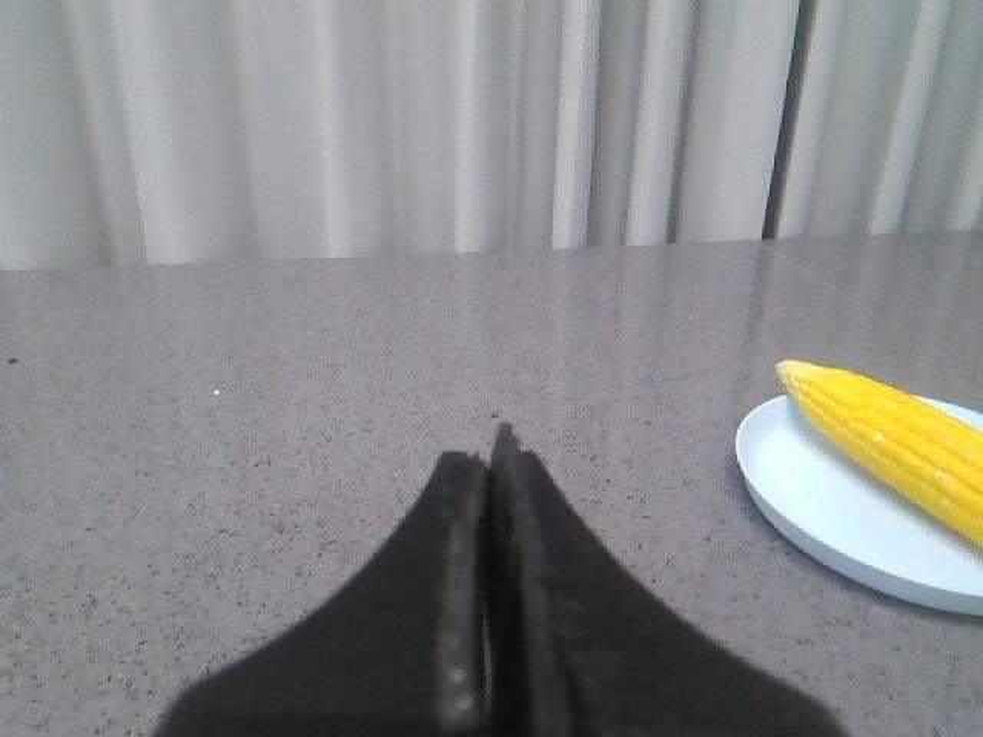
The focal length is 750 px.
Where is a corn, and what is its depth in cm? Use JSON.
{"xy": [923, 452], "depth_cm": 38.2}
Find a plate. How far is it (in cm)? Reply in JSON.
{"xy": [824, 502], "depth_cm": 40.2}
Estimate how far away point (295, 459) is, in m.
0.441
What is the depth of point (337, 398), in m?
0.508
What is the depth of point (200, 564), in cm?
36.2
